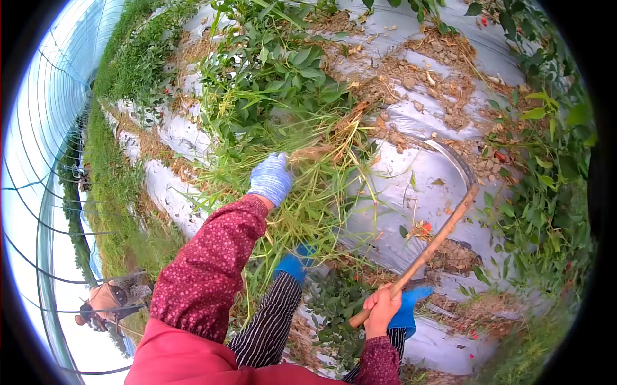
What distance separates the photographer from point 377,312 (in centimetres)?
33.6

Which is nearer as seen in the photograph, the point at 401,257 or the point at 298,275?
the point at 401,257

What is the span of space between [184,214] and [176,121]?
591 millimetres

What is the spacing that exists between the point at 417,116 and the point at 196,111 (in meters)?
1.030

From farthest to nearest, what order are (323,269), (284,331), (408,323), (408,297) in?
(323,269) > (408,297) > (408,323) > (284,331)

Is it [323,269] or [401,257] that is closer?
[401,257]

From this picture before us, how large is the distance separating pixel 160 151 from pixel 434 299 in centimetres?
203.3

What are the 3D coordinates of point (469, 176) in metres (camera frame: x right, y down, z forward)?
(0.432, -0.039, 0.375)

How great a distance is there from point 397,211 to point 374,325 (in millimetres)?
330

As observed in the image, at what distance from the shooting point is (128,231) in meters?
1.231

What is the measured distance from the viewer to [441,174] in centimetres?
47.8

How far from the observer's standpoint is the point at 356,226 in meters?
0.601

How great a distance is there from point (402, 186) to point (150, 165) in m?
1.838

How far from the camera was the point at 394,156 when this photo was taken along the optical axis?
0.542m

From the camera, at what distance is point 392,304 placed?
34.0 cm

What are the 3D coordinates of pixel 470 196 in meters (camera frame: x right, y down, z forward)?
(0.407, 0.014, 0.351)

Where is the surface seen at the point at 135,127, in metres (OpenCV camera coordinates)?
(-1.999, -0.754, 1.619)

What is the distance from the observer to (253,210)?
13.11 inches

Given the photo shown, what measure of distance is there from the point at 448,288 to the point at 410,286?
6.84 inches

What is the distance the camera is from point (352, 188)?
0.603 metres

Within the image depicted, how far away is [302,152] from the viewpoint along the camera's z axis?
0.386 m

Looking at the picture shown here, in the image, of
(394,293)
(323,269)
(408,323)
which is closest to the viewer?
(394,293)
